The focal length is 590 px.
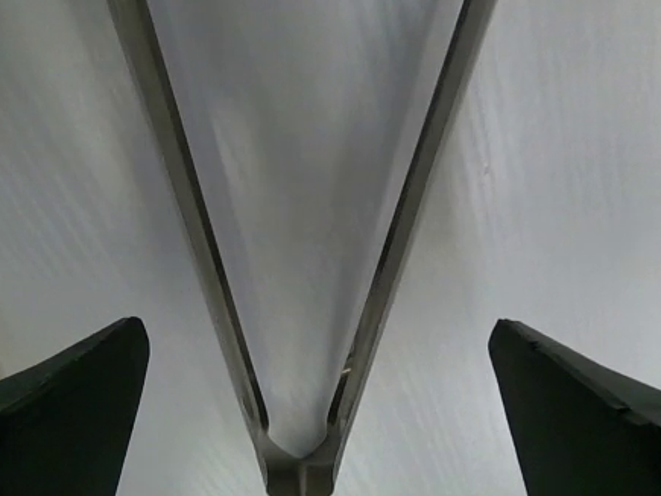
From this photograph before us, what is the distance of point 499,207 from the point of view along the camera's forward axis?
0.172m

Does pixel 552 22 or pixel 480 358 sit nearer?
pixel 552 22

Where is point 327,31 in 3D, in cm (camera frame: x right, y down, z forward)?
(-0.1, -5.4, 14.8)

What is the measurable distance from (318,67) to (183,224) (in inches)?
2.30

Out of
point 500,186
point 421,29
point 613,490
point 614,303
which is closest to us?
point 613,490

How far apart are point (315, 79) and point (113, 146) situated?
0.057m

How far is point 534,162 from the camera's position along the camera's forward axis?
0.166m

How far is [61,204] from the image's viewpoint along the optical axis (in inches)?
6.53

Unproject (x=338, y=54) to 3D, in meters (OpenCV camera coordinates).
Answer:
(0.002, -0.049, 0.151)

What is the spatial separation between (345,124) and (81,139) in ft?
0.231

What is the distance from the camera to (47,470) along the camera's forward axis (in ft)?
0.321

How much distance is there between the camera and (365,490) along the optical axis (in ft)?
0.735

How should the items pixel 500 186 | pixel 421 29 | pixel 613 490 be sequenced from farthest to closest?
pixel 500 186 > pixel 421 29 > pixel 613 490

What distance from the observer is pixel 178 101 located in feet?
0.506

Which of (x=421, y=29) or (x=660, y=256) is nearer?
(x=421, y=29)

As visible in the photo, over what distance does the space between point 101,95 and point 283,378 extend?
0.103 m

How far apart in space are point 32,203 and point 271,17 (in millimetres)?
84

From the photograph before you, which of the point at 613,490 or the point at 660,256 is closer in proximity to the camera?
the point at 613,490

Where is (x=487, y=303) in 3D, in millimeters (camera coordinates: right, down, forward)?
(50, 18, 187)

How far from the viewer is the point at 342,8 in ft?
0.479

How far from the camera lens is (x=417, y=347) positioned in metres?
0.194

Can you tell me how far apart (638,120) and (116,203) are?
146 millimetres

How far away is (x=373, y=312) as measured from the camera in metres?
0.187
